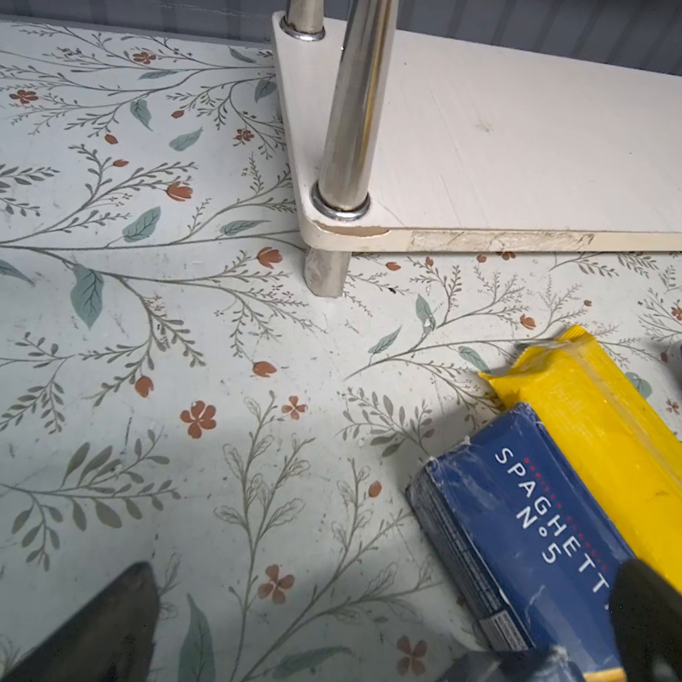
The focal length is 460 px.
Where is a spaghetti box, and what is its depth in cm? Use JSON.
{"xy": [532, 549], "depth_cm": 18.7}
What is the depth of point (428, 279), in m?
0.31
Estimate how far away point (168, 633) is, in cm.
17.6
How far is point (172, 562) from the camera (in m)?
0.19
